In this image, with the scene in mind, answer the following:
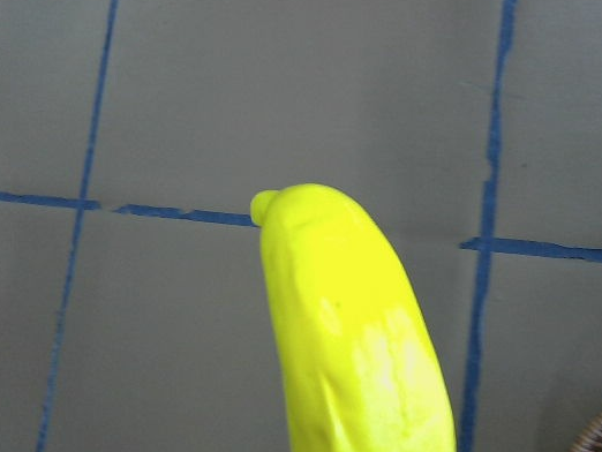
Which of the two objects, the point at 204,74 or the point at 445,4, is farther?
the point at 204,74

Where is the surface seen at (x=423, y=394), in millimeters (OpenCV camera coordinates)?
(29, 40, 126)

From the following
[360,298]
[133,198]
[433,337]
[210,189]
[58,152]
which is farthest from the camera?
[58,152]

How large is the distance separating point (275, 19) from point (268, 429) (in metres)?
0.351

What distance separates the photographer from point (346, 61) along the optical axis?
440mm

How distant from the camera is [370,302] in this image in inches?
5.11

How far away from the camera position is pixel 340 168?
43.0 centimetres

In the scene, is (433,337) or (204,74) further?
(204,74)

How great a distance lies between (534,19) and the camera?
0.378m

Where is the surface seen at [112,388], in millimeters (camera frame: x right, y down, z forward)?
(-174, 150, 503)

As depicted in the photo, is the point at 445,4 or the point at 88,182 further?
the point at 88,182

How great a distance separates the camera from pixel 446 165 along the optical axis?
39.2 centimetres

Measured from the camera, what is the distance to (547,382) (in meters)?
0.345

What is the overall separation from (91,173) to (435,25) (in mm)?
362

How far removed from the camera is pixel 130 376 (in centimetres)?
49.6

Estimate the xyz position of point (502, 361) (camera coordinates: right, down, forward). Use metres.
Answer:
(0.137, 0.092, 0.359)

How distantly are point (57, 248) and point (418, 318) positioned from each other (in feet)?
1.668

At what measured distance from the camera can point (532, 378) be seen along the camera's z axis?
13.75 inches

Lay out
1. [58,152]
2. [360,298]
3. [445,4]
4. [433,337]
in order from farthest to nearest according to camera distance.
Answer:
[58,152] > [445,4] > [433,337] > [360,298]

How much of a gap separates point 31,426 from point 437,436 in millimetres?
533

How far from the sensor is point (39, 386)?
54.3cm

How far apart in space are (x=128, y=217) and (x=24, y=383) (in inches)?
8.07

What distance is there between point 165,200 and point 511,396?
1.107 ft
